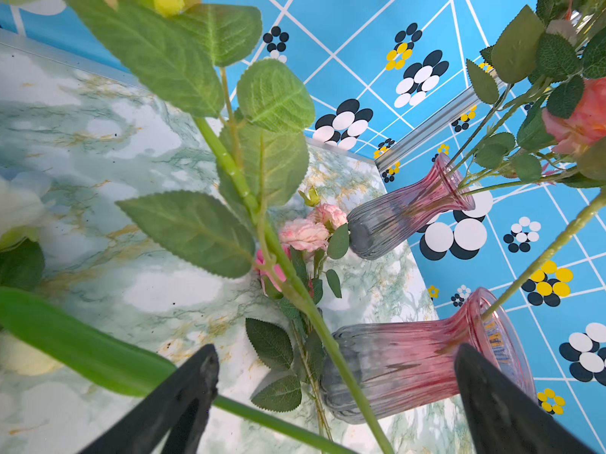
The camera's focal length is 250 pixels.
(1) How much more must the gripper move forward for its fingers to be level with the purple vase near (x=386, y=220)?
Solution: 34 cm
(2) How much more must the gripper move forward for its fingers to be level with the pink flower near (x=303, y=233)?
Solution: 23 cm
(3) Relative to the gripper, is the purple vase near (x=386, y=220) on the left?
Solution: Nope
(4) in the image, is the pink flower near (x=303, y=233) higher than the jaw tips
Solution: Yep
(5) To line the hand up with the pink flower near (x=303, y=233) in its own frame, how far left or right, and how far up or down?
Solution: 4 cm to the left; 9 cm down
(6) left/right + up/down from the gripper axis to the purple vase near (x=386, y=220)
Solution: 10 cm to the right; 13 cm down
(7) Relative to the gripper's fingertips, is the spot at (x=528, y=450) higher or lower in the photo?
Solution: Lower
